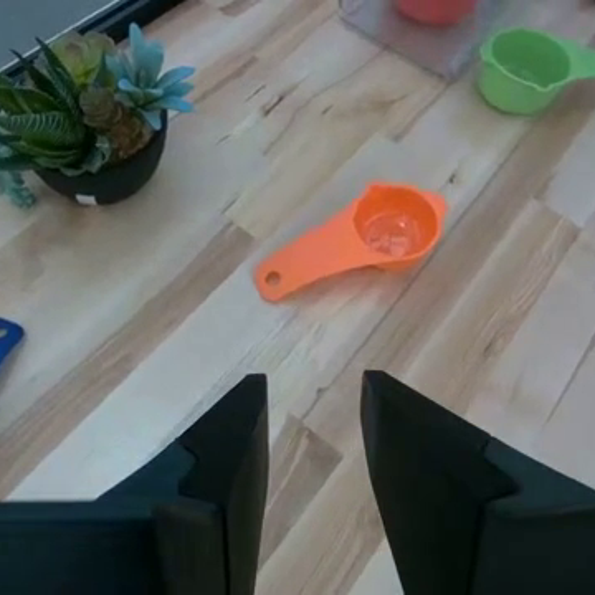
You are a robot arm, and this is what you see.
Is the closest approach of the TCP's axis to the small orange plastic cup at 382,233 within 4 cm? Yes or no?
no
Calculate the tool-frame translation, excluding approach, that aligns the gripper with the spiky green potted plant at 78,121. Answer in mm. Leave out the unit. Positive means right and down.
(-117, -49)
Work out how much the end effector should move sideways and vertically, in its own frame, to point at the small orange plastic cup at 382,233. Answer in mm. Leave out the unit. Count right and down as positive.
(74, 29)
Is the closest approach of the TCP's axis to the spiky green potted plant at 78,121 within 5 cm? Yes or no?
no
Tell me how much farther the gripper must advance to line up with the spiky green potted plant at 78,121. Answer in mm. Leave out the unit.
223
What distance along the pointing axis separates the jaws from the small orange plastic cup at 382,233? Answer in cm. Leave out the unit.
28.5
